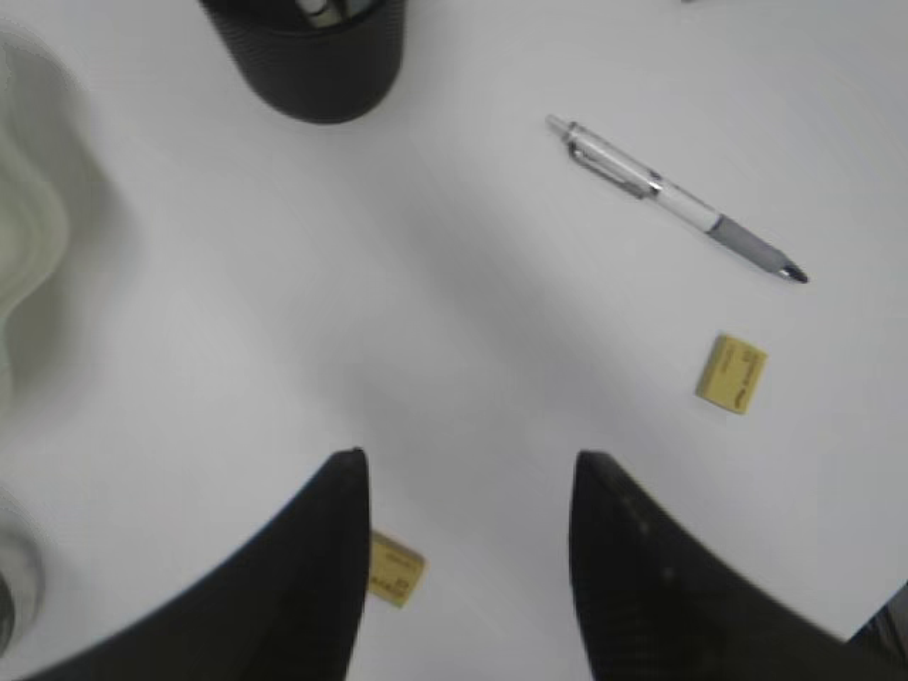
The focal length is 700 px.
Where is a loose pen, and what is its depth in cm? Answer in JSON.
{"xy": [680, 206], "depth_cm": 33.6}
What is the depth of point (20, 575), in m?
0.287
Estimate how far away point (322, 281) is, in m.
0.317
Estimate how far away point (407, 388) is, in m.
0.321
